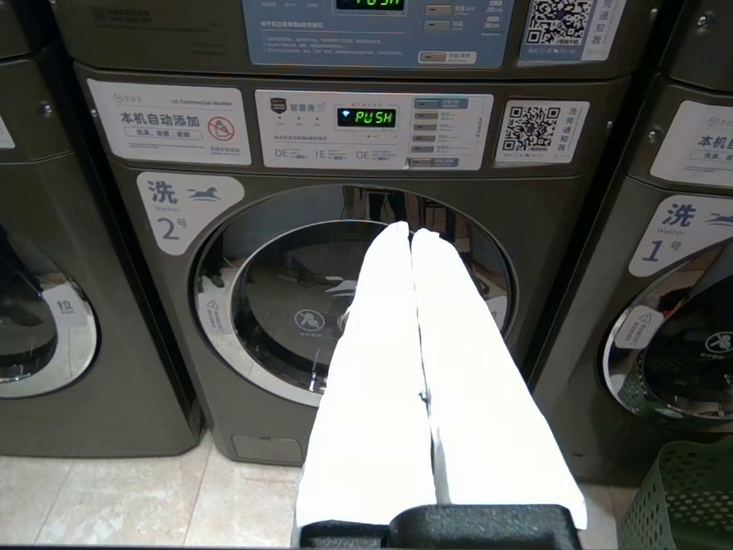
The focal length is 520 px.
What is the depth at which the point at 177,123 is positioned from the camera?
646 millimetres

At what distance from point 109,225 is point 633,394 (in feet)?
3.195

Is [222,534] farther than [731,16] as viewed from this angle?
Yes

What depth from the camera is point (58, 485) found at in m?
1.239

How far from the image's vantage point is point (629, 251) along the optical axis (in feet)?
2.510

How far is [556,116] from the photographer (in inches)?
25.32

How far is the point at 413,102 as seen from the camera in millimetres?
617

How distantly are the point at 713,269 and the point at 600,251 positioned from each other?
0.530 ft

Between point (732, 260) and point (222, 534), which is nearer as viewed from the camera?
point (732, 260)

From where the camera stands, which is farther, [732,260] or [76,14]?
[732,260]

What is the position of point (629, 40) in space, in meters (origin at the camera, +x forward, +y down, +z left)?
(0.584, -0.262, -0.292)

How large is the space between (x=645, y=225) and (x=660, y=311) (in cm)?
18.8

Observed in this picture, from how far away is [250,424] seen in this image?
1.135 meters

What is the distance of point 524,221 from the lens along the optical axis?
757mm

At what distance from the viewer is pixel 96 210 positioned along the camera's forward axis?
2.590ft

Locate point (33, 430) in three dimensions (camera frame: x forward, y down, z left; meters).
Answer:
(1.180, 0.355, 0.762)

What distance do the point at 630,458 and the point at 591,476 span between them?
11.3cm

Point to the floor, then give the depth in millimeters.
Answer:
(90, 498), 1222 millimeters
